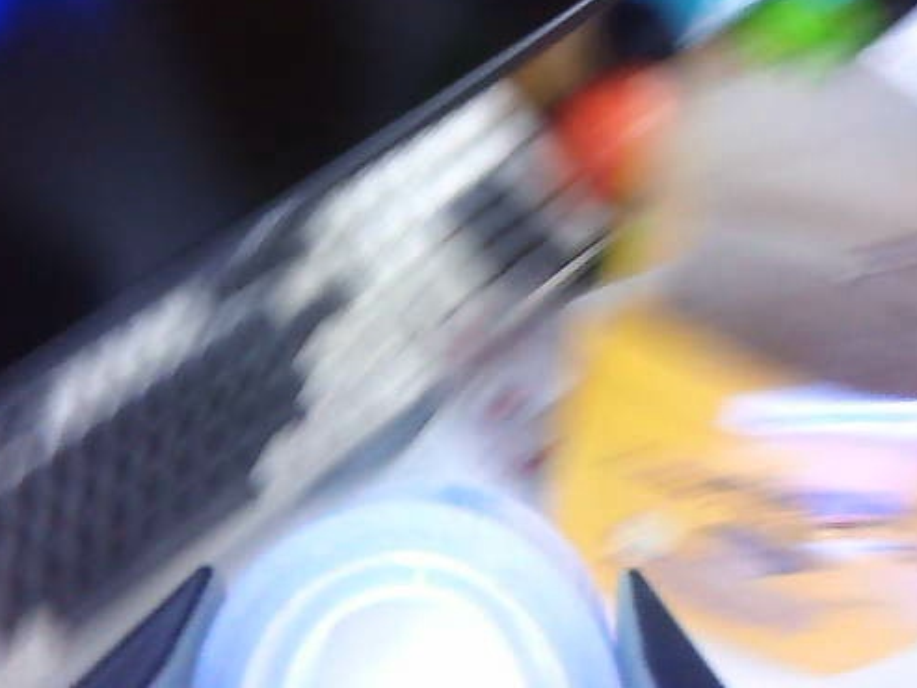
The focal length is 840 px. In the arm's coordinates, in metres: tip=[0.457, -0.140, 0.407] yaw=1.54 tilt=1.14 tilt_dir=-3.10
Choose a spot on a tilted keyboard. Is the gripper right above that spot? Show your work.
Tilted keyboard: pixel (261, 393)
Where the gripper would land: (418, 584)
Error right in the picture ≈ -0.170 m
Error up in the picture ≈ 0.182 m
Picture right, in the arm's axes = (cos(yaw), sin(yaw)) = (cos(1.54), sin(1.54)) = (0.031, 1.000)
Picture up, in the arm's axes = (-sin(yaw), cos(yaw)) = (-1.000, 0.031)
Move = error right × picture right + error up × picture up = -0.170 × (0.031, 1.000) + 0.182 × (-1.000, 0.031) = (-0.187, -0.164) m
New position = tip + move = (0.457, -0.140) + (-0.187, -0.164) = (0.270, -0.304) m
Length of the move = √((-0.187)² + (-0.164)²) = 0.249 m
Lined up (within 0.02 m)? 0.249 ≥ 0.02, so no
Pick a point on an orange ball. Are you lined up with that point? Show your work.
Orange ball: pixel (605, 129)
Where the gripper would land: (418, 584)
Error right in the picture ≈ 0.029 m
Error up in the picture ≈ 0.312 m
Picture right, in the arm's axes = (cos(yaw), sin(yaw)) = (cos(1.54), sin(1.54)) = (0.031, 1.000)
Picture up, in the arm's axes = (-sin(yaw), cos(yaw)) = (-1.000, 0.031)
Move = error right × picture right + error up × picture up = 0.029 × (0.031, 1.000) + 0.312 × (-1.000, 0.031) = (-0.311, 0.039) m
New position = tip + move = (0.457, -0.140) + (-0.311, 0.039) = (0.146, -0.101) m
Length of the move = √((-0.311)² + 0.039²) = 0.313 m
Lined up (within 0.02 m)? 0.313 ≥ 0.02, so no
